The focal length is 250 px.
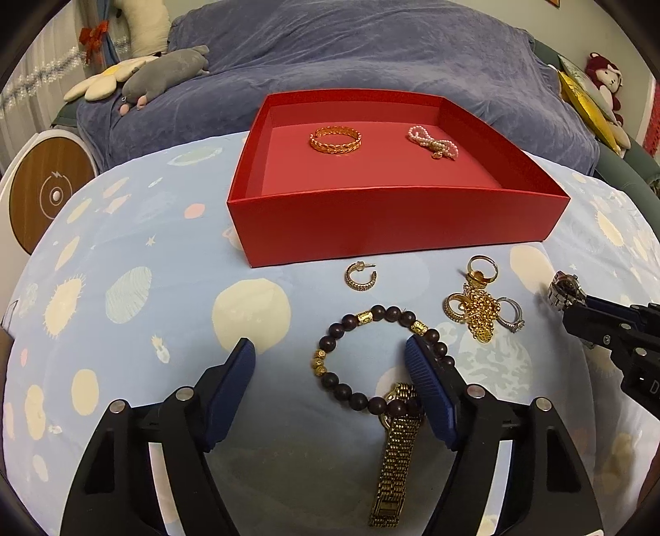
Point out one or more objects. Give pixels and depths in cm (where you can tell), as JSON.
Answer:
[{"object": "dark bead bracelet", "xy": [380, 363]}, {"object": "gold chain bangle", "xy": [336, 140]}, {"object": "shallow red box", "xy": [396, 225], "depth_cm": 13.6}, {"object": "small gold hoop earring", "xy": [362, 277]}, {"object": "gold watch", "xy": [396, 454], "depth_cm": 8.8}, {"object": "pearl bracelet", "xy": [431, 142]}]

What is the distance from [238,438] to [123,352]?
0.304 feet

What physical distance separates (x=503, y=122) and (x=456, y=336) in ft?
2.89

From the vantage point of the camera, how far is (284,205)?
0.12 metres

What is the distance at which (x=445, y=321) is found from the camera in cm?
12.8

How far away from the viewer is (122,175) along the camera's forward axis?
261mm

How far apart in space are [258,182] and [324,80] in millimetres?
635

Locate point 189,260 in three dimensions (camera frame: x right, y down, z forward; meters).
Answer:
(-0.098, -0.012, 0.156)

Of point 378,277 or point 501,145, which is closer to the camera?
point 378,277

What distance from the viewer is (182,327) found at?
127 millimetres

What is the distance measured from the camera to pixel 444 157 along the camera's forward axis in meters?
0.24

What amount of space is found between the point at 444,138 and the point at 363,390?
31.2 centimetres

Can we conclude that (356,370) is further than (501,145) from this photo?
No

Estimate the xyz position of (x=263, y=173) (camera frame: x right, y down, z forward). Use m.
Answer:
(-0.060, -0.092, 0.207)

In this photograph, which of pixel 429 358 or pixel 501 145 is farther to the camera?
pixel 501 145

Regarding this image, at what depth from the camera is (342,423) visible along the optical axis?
99 mm

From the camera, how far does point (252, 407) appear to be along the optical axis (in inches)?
4.04

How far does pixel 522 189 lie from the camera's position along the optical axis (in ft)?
0.59
